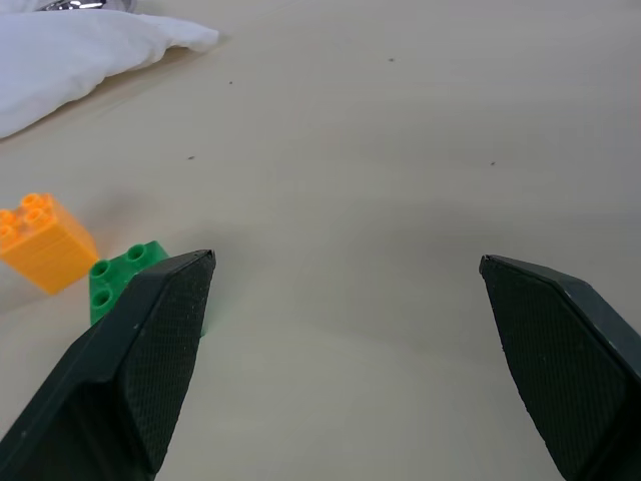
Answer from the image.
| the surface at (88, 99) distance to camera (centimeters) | 38.6 |
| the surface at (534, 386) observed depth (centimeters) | 7.7 |
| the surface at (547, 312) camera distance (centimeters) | 7.4 |
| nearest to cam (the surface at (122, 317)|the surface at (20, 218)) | surface at (122, 317) |
